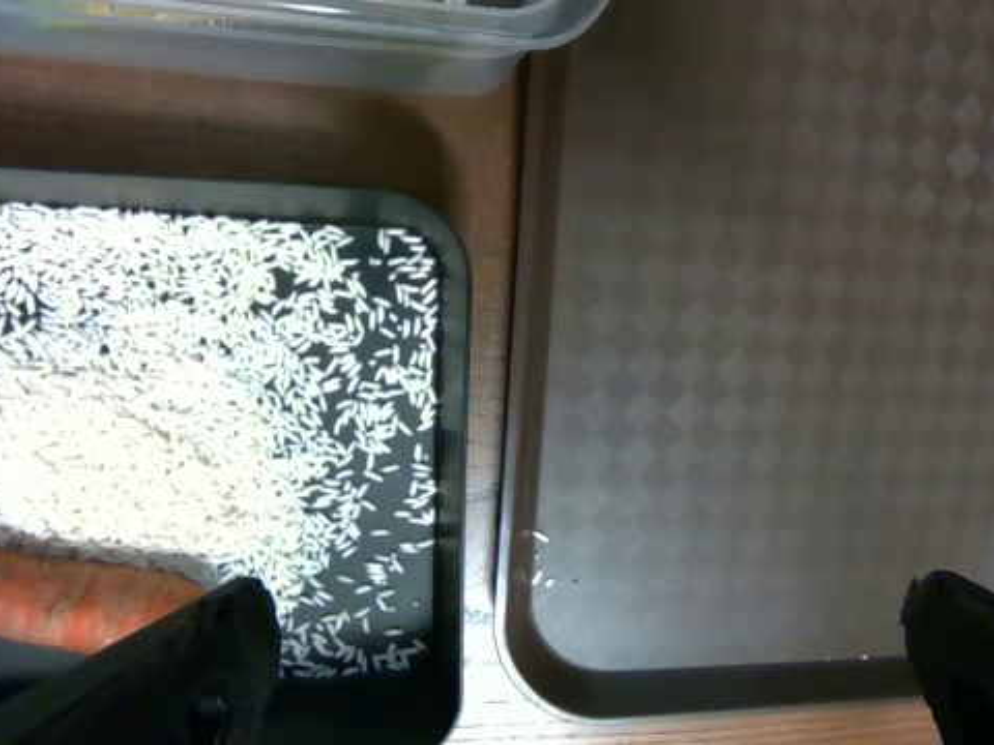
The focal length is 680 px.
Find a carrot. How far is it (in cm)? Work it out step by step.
Location: (44, 586)
Opposite edges: (49, 646), (62, 558)
Size in the image = √((62 - 49)² + (646 - 558)²) = 89 px
Physical size ≈ 2.6 cm
Distance from the camera = focal length · physical size / size in the image = 680 · 2.6 / 89 = 19.9 cm
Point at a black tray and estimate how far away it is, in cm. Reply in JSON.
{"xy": [446, 477], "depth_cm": 24.6}
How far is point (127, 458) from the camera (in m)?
0.220
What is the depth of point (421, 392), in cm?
23.9
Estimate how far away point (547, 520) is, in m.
0.257
